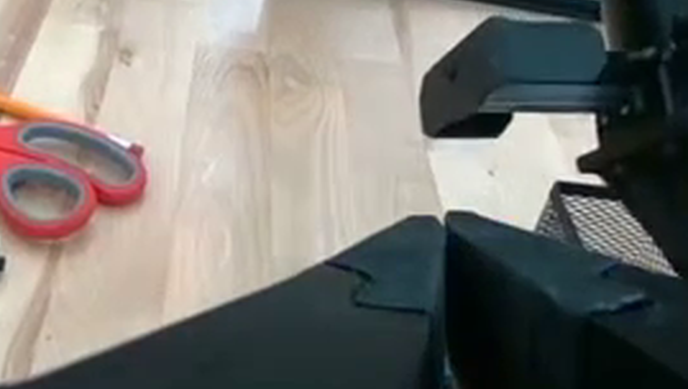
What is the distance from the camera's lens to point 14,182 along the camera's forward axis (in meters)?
0.390

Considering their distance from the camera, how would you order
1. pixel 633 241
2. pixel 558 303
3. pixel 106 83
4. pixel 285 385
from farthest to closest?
pixel 106 83, pixel 633 241, pixel 558 303, pixel 285 385

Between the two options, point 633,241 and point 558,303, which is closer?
point 558,303

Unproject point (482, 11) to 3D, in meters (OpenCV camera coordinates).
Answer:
(0.112, -0.148, 0.655)

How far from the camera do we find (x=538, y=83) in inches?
8.81

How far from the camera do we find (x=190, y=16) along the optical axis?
1.798 feet

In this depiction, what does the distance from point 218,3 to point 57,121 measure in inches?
7.40

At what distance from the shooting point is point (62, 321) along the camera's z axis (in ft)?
1.141

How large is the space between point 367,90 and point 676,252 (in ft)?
0.988

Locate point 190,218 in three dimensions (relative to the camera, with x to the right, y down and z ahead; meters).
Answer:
(-0.074, 0.011, 0.408)

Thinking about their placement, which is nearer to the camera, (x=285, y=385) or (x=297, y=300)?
(x=285, y=385)

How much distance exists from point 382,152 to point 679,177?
25.1 centimetres

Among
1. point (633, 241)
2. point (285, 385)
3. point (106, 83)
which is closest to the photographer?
point (285, 385)

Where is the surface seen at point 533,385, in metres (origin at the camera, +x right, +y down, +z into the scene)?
(0.017, 0.016, 0.074)

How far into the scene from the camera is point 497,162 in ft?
1.647

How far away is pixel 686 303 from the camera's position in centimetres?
6.8

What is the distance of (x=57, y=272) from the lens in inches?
14.36

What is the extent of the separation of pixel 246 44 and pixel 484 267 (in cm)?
47.2

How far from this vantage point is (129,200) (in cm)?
40.3

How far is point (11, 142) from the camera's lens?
1.327ft

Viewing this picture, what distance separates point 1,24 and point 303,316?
487 mm

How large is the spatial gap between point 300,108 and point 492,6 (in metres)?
0.247
